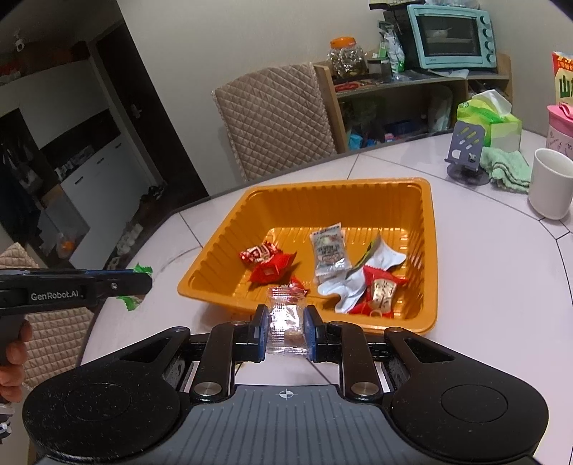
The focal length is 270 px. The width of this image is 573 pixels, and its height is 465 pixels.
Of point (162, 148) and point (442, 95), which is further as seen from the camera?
point (162, 148)

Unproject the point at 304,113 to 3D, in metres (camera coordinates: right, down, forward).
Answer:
(0.072, -0.554, 1.014)

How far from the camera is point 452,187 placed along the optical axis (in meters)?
0.381

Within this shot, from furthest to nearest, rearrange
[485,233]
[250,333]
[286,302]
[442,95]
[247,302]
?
1. [442,95]
2. [485,233]
3. [247,302]
4. [286,302]
5. [250,333]

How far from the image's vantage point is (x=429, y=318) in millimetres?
182

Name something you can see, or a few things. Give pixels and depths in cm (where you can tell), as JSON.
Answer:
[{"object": "white mug", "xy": [550, 188]}, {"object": "phone stand", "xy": [464, 150], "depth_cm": 35.1}, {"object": "clear-wrapped candy", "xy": [285, 320]}, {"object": "orange tray", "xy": [428, 272], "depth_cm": 21.2}, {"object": "green cloth", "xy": [507, 168], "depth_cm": 31.8}, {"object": "torn white wrapper", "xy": [358, 283], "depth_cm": 28.4}]

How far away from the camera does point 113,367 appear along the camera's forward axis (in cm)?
5.7

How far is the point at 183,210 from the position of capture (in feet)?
2.001

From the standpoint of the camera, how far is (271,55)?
1.017 metres

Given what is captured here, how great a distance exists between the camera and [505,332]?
0.198 m

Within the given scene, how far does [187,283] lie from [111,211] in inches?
97.05

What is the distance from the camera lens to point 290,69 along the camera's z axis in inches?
35.66

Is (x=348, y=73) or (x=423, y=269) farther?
(x=348, y=73)

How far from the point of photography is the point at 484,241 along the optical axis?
286 millimetres

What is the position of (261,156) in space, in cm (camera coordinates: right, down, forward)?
(-11.3, -39.9, 112.2)

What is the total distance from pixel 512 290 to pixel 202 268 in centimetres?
38.1

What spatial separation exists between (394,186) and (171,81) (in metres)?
1.271

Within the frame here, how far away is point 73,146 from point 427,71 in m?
2.789
